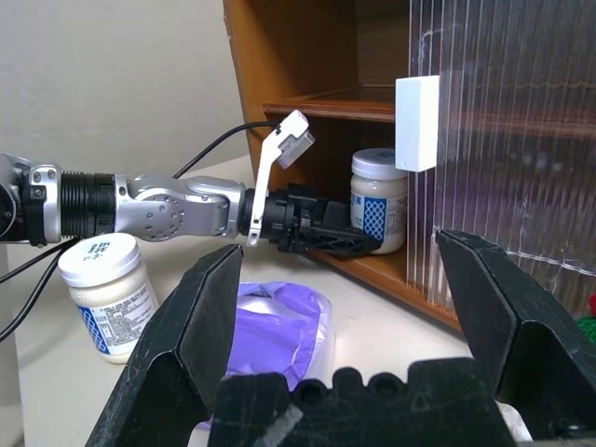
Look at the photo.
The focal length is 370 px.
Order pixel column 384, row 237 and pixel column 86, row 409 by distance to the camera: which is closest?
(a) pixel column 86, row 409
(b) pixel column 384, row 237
(a)
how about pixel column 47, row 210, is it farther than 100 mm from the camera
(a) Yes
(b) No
(a)
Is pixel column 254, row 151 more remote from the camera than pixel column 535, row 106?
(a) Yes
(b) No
(a)
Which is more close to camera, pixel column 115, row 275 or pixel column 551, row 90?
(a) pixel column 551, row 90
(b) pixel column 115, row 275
(a)
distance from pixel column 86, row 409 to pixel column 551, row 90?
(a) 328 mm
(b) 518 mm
(a)
